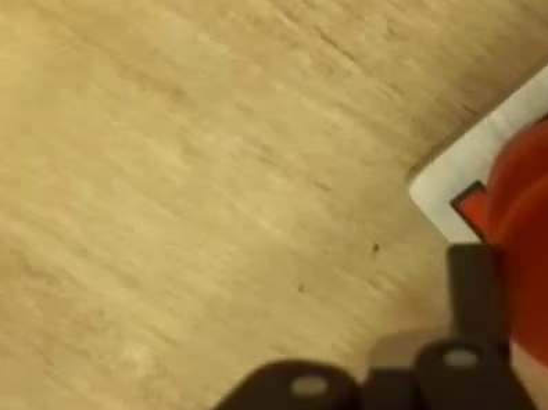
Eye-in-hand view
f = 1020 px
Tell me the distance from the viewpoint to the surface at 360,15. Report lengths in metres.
approximately 0.215 m

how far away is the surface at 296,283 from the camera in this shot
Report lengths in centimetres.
approximately 23.6 cm

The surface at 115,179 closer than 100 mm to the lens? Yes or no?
no

